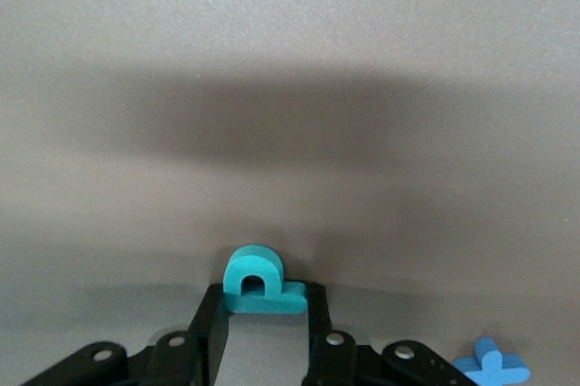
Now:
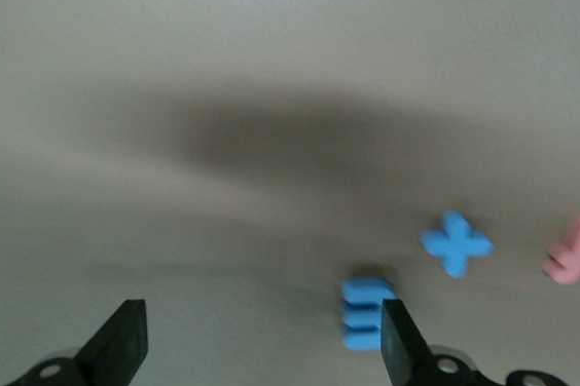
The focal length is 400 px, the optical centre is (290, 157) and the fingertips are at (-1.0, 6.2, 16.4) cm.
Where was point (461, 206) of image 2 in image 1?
[493, 332]
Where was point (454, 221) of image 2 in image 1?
[486, 352]
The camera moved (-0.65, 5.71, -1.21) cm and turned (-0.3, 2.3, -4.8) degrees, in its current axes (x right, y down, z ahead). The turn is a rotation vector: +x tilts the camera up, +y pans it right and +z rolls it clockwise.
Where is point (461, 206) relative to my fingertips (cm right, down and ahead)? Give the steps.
In image 1: (493, 332)
Lens distortion: small
With the camera's turn undone = (493, 332) rotated by (0.3, -2.3, 4.8) degrees = (458, 342)
Disparity in y = 342 − 206 = 136 px
Pixels from centre = 342 − 157 = 185 px
Depth = (focal length × move down − pixels from centre × move ahead) ÷ disparity = (400 × 5.71 − 185 × (-1.21)) ÷ 136 = (2284 − (-223.85)) ÷ 136 = 2507.85 ÷ 136 = 18.4 cm
Right of the camera = (x − centre x) × depth ÷ focal length = (461 − 290) × 18.4 ÷ 400 = 7.9 cm
Down from the camera = (y − centre y) × depth ÷ focal length = (206 − 157) × 18.4 ÷ 400 = 2.3 cm
Offset = (right, down, depth) − fingertips = (7.9, 2.3, 18.4) − (-1.0, 6.2, 16.4) = (8.9, -3.9, 2.0) cm
Would closing now pinch that exact spot? no
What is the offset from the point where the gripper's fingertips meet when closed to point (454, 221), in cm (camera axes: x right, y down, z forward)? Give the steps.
In image 1: (486, 352)
Lens distortion: small
With the camera's turn undone = (486, 352) rotated by (0.3, -2.3, 4.8) degrees = (450, 361)
Disparity in y = 361 − 221 = 140 px
Pixels from centre = 361 − 157 = 204 px
Depth = (focal length × move down − pixels from centre × move ahead) ÷ disparity = (400 × 5.71 − 204 × (-1.21)) ÷ 140 = (2284 − (-246.84)) ÷ 140 = 2530.84 ÷ 140 = 18.1 cm
Right of the camera = (x − centre x) × depth ÷ focal length = (454 − 290) × 18.1 ÷ 400 = 7.4 cm
Down from the camera = (y − centre y) × depth ÷ focal length = (221 − 157) × 18.1 ÷ 400 = 2.9 cm
Offset = (right, down, depth) − fingertips = (7.4, 2.9, 18.1) − (-1.0, 6.2, 16.4) = (8.4, -3.3, 1.7) cm
Would closing now pinch that exact spot? no
